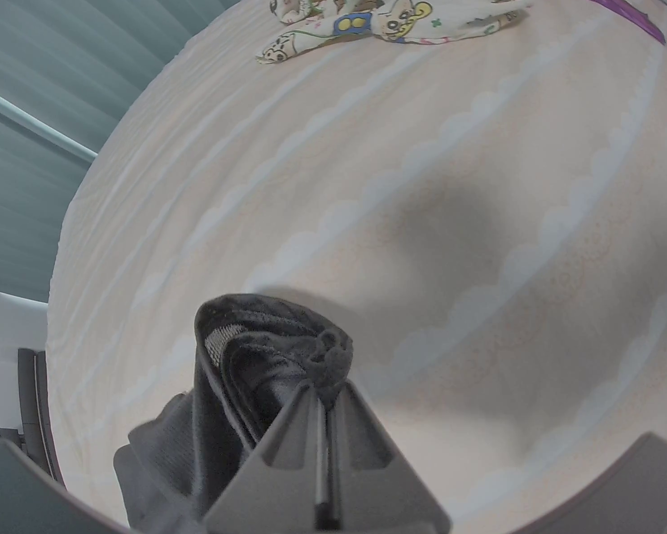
Prompt: Tell me how far it is between the surface at (x=503, y=116) and the surface at (x=316, y=292). Give it in centimeters.
Response: approximately 14.9 cm

Prompt: Tell me how far it is between the surface at (x=483, y=315) and the surface at (x=407, y=250). Give it in centimeters.
Response: approximately 4.6 cm

Prompt: Tell me how far it is between the surface at (x=208, y=219) and the surface at (x=336, y=270). Give it in centimeters.
Response: approximately 12.1 cm

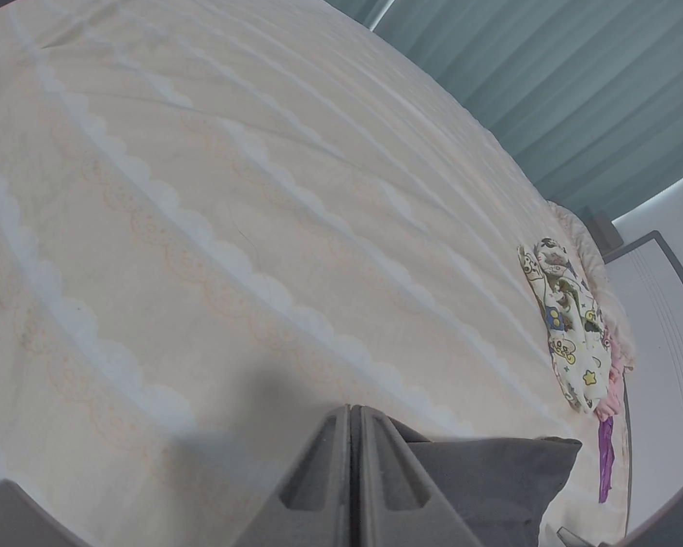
Prompt: Tell me how far it is between the surface at (x=435, y=407) and the surface at (x=203, y=175). Give it in centimeters.
Response: approximately 21.8 cm

Prompt: Tell me how far it is between the surface at (x=500, y=118) and the surface at (x=294, y=97). Give it in centimeters.
Response: approximately 139.4 cm

Prompt: Tell me how far it is between the surface at (x=148, y=107) and the surface at (x=225, y=447). Give it in centimeters.
Response: approximately 22.6 cm

